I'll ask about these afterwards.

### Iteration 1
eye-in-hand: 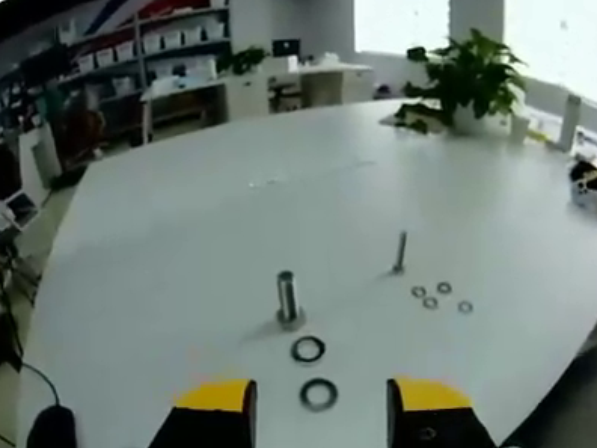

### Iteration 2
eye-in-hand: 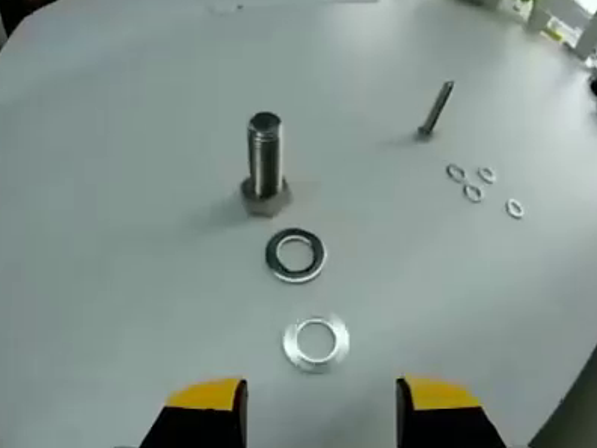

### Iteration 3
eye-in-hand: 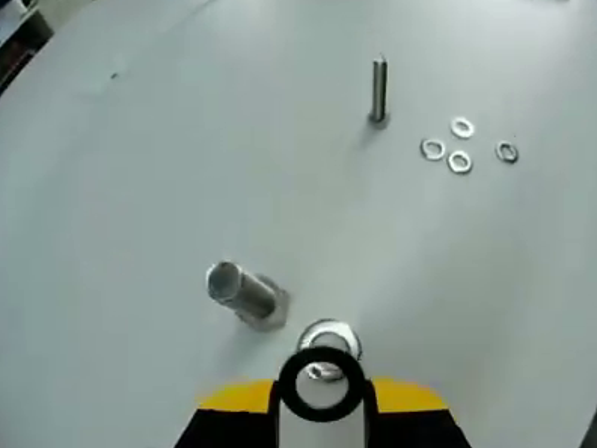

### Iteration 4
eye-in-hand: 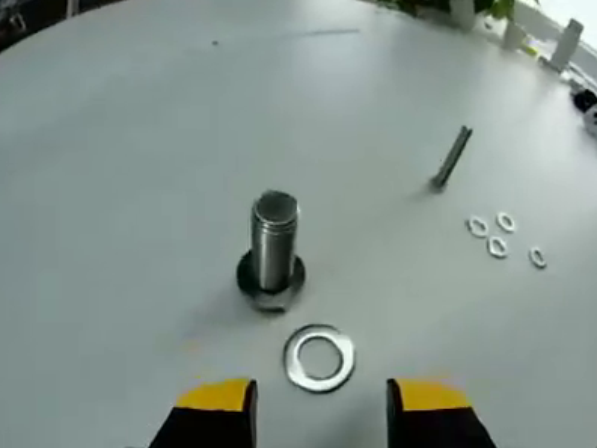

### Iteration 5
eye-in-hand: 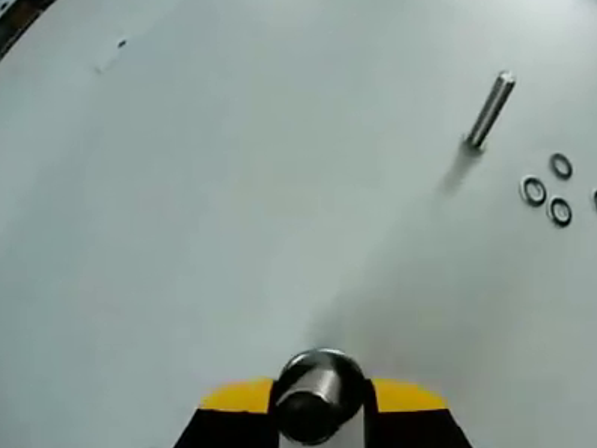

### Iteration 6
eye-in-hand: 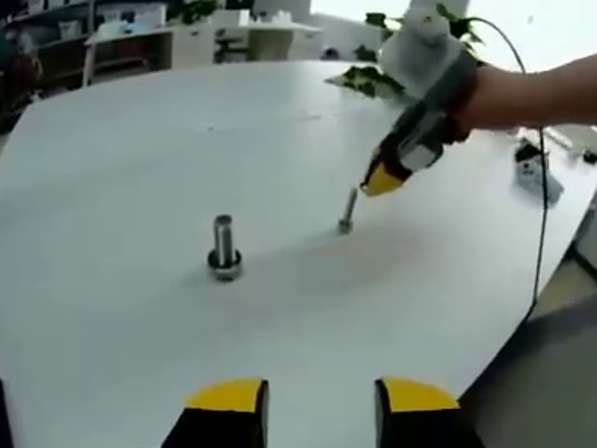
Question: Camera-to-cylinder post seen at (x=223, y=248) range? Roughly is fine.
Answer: ~29 centimetres

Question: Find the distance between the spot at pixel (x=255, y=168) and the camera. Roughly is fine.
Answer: ~49 centimetres

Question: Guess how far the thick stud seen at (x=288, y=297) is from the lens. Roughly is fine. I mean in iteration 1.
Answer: ~32 centimetres

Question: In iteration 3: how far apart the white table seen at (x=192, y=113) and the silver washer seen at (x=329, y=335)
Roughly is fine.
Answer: ~23 centimetres

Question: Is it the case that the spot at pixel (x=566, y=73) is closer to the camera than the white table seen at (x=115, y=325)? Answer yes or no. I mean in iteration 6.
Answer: Yes

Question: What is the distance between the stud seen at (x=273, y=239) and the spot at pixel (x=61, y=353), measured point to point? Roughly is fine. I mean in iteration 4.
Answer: ~14 centimetres

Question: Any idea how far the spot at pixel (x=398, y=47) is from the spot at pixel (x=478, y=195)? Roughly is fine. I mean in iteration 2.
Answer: ~24 centimetres

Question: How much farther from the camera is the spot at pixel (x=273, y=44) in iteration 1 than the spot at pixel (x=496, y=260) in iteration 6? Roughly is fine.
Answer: 299 centimetres

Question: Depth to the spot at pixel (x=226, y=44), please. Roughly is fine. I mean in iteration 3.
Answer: ~32 centimetres

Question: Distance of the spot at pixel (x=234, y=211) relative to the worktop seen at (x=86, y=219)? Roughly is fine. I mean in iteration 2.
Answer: ~11 centimetres

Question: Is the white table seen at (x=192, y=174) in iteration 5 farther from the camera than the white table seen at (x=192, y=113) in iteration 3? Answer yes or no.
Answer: No

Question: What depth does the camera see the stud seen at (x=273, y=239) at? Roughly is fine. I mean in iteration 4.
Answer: ~13 centimetres

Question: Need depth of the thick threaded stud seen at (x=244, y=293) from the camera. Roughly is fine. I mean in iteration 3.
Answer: ~14 centimetres

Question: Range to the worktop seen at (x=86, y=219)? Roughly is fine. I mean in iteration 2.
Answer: ~19 centimetres

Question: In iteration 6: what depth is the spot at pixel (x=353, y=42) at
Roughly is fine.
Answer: ~328 centimetres

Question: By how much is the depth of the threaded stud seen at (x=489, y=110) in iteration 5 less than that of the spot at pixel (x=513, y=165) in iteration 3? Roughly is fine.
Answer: 7 centimetres

